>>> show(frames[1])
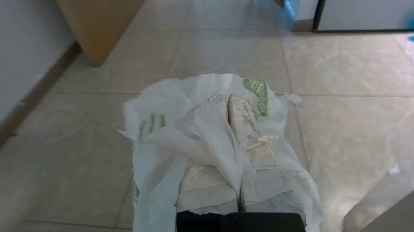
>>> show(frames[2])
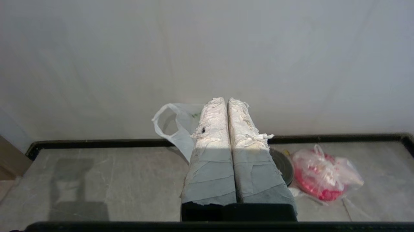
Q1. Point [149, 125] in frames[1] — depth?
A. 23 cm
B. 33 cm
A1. A. 23 cm

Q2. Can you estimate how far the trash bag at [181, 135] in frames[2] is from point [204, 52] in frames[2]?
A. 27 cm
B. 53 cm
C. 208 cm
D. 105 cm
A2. A. 27 cm

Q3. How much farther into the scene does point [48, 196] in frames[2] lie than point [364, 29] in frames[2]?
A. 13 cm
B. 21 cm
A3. B. 21 cm

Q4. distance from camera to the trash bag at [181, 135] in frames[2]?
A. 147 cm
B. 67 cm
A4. B. 67 cm

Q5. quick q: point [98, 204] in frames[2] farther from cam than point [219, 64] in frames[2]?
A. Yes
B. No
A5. A. Yes

